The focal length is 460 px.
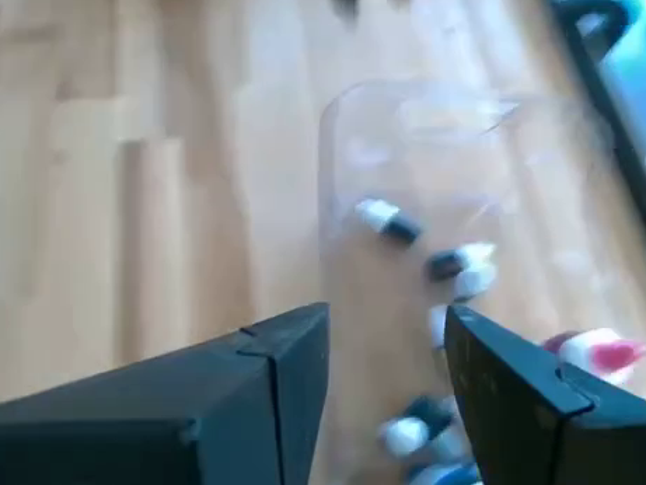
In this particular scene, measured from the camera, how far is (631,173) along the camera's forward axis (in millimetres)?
374

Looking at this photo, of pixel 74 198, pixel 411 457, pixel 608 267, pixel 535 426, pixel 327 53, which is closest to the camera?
pixel 535 426

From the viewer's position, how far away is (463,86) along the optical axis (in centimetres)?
40.6

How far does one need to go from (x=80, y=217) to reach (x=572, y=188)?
38.3cm

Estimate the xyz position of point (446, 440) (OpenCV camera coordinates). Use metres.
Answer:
(0.079, 0.126, 0.285)

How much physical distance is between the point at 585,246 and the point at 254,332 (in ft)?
1.161

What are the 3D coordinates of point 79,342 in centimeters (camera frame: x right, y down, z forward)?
(-15.1, 6.2, 29.0)

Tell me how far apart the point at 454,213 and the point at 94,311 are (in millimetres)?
264

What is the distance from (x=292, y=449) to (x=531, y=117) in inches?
16.11

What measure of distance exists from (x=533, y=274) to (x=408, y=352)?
0.393 ft

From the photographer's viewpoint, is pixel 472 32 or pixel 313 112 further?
pixel 472 32

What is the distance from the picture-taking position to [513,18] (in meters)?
0.446

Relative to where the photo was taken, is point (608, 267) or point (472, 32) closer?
point (608, 267)

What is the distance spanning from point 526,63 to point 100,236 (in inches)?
15.67

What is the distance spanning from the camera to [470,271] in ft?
1.005

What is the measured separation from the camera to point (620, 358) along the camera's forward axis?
0.695ft

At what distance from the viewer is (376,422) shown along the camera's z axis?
0.290m

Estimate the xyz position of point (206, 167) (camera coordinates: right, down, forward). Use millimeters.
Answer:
(-86, -56, 347)

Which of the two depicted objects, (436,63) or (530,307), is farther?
(436,63)

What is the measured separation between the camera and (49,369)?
28.3 centimetres

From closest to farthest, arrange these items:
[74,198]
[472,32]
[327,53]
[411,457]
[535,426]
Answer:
1. [535,426]
2. [411,457]
3. [74,198]
4. [327,53]
5. [472,32]

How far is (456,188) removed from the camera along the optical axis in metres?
0.364

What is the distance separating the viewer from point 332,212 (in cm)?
34.4
